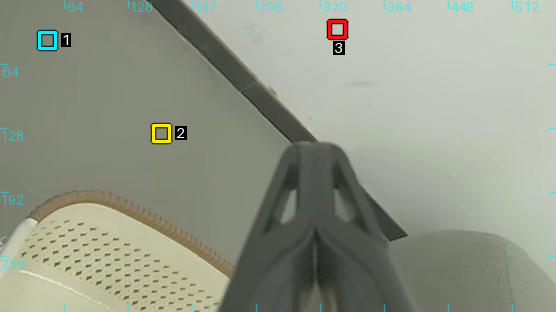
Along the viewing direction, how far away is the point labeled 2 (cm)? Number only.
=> 75.4
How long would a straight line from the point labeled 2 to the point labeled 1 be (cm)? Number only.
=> 19.8
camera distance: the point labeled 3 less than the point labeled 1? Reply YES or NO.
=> NO
